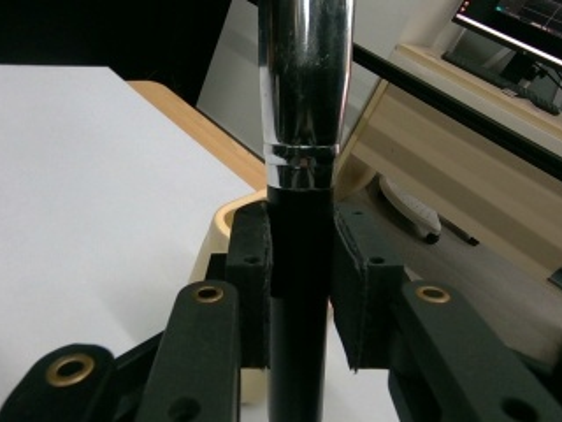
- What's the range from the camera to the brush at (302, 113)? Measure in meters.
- It's 0.08 m away.
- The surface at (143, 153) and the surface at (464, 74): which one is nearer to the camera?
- The surface at (143, 153), I think.
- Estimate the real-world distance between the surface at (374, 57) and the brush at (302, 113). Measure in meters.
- It comes to 1.08 m.
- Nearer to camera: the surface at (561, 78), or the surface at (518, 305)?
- It looks like the surface at (561, 78) is nearer.
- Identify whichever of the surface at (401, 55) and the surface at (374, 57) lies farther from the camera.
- The surface at (401, 55) is more distant.
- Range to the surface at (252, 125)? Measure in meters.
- 1.72 m from the camera.
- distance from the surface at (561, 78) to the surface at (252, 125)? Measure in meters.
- My estimate is 1.21 m.
